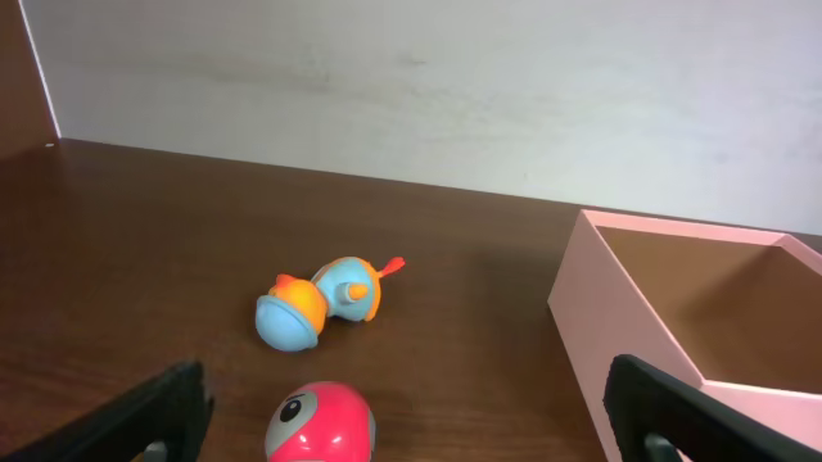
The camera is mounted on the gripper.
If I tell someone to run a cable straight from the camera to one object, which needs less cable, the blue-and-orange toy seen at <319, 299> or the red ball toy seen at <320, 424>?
The red ball toy
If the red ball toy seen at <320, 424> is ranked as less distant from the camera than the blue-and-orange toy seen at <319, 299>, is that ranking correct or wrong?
Correct
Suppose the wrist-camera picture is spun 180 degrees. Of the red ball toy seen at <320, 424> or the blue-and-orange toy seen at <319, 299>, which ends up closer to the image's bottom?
The blue-and-orange toy
